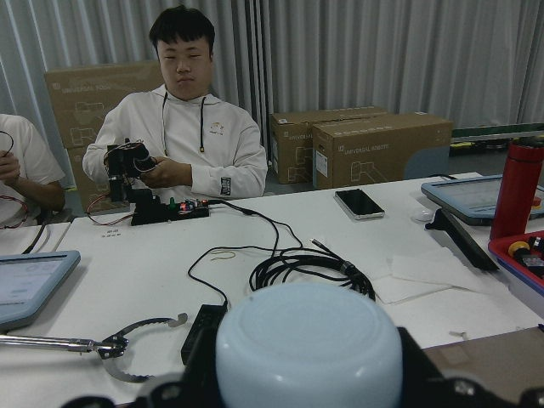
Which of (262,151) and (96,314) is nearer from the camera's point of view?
(96,314)

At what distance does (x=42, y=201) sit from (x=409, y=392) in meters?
1.377

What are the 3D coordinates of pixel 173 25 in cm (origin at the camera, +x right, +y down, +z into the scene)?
(-30.4, -54.2, 120.2)

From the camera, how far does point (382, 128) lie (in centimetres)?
269.1

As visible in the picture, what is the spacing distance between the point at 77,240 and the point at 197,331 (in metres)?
0.503

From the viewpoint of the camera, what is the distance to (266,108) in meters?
3.279

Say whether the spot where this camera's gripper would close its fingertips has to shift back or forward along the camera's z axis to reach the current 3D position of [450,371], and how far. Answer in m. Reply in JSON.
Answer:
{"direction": "forward", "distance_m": 0.304}

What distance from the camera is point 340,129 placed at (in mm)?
2725

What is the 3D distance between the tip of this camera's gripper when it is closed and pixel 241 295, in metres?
0.585

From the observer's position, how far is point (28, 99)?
2891 mm

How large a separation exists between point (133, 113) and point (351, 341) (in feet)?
4.441

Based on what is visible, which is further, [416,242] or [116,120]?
[116,120]

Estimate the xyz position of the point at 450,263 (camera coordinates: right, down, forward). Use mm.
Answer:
(353, 118, 789)

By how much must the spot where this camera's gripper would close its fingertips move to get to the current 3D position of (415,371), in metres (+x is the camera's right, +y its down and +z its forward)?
(0.033, -0.005, -0.036)

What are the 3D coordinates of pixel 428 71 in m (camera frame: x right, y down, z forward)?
(1.348, -1.150, 3.434)

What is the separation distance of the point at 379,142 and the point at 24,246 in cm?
223.8

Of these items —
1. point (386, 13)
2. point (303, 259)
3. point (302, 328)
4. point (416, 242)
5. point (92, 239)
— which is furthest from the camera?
point (386, 13)

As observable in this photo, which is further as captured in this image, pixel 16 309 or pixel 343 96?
pixel 343 96

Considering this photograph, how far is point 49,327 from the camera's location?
0.671m

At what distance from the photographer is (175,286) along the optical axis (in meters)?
0.766

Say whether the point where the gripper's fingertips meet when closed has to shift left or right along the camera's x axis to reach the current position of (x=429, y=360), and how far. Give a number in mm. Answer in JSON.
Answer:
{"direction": "right", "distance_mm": 38}

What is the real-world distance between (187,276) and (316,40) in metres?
2.825

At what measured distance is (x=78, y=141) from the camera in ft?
8.672

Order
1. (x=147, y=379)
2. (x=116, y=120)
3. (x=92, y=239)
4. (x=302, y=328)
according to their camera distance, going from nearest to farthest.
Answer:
(x=302, y=328) < (x=147, y=379) < (x=92, y=239) < (x=116, y=120)

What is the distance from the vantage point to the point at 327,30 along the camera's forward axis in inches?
123.72

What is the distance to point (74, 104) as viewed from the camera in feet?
8.372

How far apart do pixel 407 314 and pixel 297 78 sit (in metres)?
2.850
